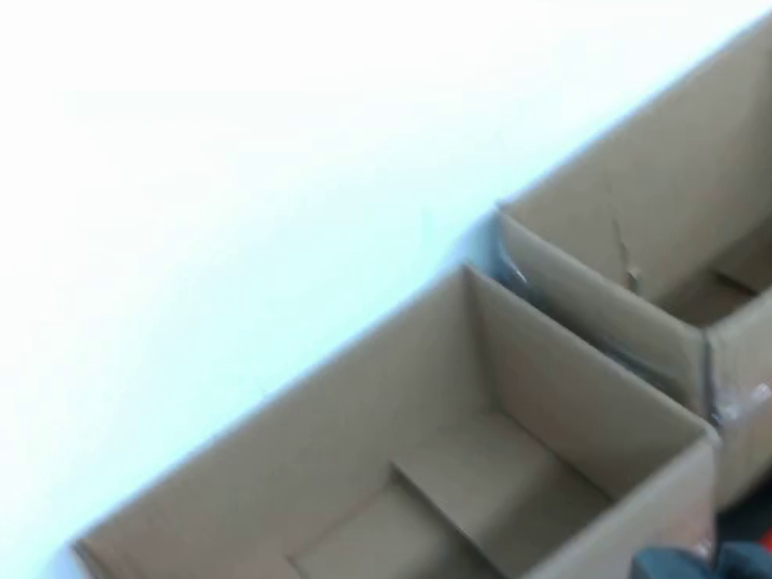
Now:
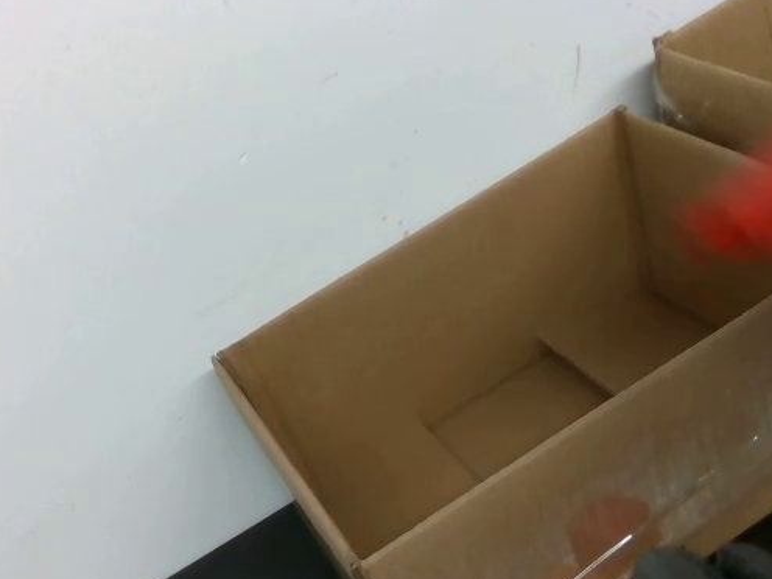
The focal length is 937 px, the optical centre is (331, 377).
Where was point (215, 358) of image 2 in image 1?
[72, 546]
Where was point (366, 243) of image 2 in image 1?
[224, 405]
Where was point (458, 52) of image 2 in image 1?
[310, 228]
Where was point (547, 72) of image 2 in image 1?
[397, 234]
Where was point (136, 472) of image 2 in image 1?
out of view
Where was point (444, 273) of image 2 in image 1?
[302, 428]
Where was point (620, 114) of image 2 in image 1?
[467, 271]
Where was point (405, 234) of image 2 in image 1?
[263, 391]
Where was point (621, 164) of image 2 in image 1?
[468, 311]
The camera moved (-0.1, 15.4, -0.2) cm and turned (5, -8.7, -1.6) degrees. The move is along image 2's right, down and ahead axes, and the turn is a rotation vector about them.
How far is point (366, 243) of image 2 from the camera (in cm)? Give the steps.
Same point in image 1: (224, 405)
Lens distortion: small
Corrected for the turn = (224, 405) rotated by (-5, 8.7, 1.6) degrees = (365, 486)
Disparity in y = 486 - 243 = 243 px
Pixels from centre = 486 - 377 = 109 px
Depth = (focal length * move down - pixels from centre * move ahead) / disparity = (937 * 15.4 - 109 * (-0.2)) / 243 = (14429.8 - (-21.8)) / 243 = 14451.6 / 243 = 59.5 cm
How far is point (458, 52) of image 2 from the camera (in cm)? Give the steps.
Same point in image 1: (310, 228)
Lens distortion: small
Corrected for the turn = (310, 228) rotated by (-5, 8.7, 1.6) degrees = (456, 312)
Disparity in y = 312 - 52 = 260 px
Pixels from centre = 312 - 377 = -65 px
Depth = (focal length * move down - pixels from centre * move ahead) / disparity = (937 * 15.4 - (-65) * (-0.2)) / 260 = (14429.8 - 13) / 260 = 14416.8 / 260 = 55.4 cm
